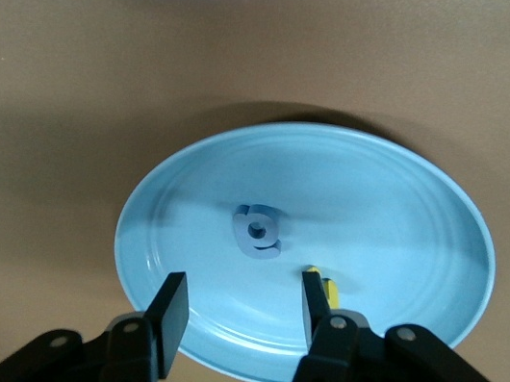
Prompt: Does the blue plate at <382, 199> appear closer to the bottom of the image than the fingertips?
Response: No.

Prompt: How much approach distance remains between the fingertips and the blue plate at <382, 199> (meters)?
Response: 0.027 meters.

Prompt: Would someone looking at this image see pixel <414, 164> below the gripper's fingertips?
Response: No.

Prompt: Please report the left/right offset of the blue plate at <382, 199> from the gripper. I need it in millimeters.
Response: 68 millimeters right.

